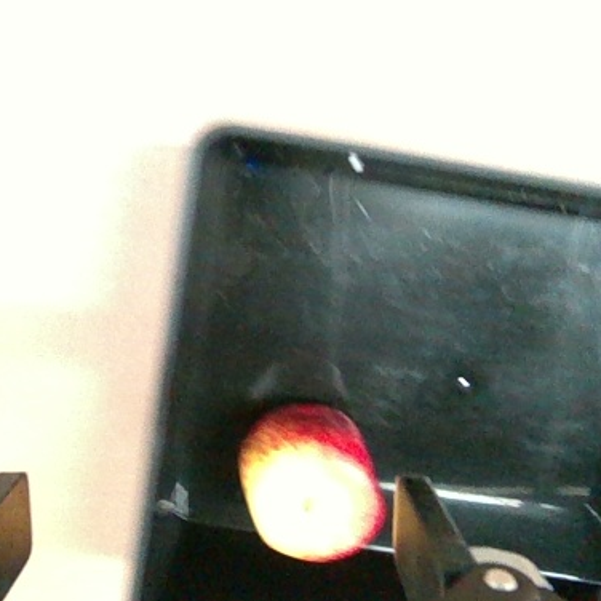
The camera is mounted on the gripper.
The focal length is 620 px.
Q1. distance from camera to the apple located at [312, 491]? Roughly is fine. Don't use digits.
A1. twenty-nine centimetres

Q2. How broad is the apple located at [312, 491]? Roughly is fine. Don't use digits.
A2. six centimetres

